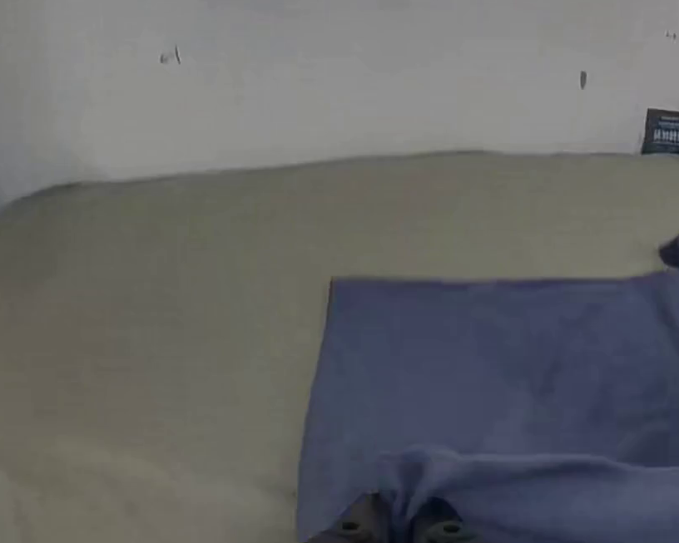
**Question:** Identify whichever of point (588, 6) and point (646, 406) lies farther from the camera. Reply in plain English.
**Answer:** point (588, 6)

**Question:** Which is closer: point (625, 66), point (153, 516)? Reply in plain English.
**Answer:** Point (153, 516) is closer to the camera.

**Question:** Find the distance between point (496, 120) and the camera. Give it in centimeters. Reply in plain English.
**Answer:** That's 106.4 cm.

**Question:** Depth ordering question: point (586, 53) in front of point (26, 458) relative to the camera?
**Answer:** No

